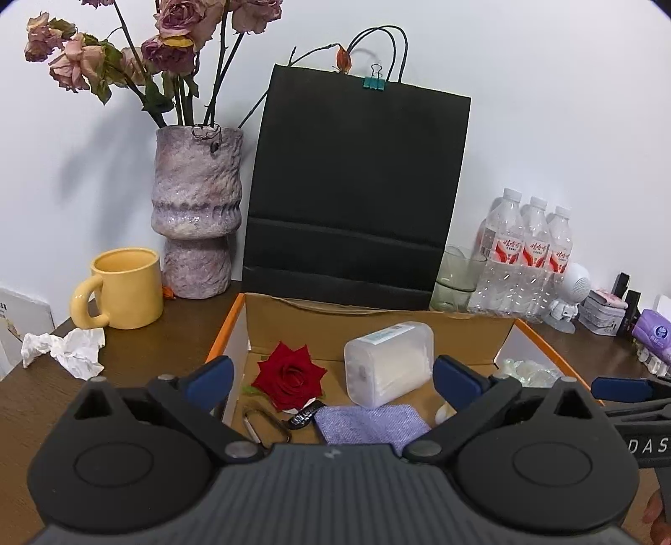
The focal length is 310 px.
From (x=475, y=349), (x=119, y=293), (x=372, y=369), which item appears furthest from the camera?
(x=475, y=349)

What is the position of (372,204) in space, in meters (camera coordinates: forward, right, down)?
(0.375, 0.047, -0.093)

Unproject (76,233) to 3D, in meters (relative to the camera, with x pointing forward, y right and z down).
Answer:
(0.489, -0.543, -0.099)

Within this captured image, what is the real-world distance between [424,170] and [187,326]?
349 mm

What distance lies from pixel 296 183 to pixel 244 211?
0.460 feet

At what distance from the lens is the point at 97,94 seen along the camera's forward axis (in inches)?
9.44

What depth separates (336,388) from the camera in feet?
0.982

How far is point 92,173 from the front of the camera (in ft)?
1.469

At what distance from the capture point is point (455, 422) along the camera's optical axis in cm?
6.9

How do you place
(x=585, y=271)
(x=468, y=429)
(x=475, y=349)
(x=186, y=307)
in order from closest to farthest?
(x=468, y=429) < (x=475, y=349) < (x=186, y=307) < (x=585, y=271)

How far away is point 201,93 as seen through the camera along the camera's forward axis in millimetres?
411

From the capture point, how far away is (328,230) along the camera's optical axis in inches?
15.21

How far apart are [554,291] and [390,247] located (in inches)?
14.84

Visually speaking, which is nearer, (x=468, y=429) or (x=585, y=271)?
(x=468, y=429)

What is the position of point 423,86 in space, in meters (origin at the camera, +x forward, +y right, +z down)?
(0.412, 0.141, -0.307)

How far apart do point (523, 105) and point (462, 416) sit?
0.569 metres

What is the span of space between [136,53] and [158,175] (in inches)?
7.03

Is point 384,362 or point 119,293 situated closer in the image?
point 384,362

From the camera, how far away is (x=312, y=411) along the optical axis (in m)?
0.251

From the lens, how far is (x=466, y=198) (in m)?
0.483

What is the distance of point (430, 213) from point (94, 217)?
1.986 feet

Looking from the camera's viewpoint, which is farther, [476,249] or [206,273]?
[476,249]

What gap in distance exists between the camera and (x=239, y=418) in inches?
9.49
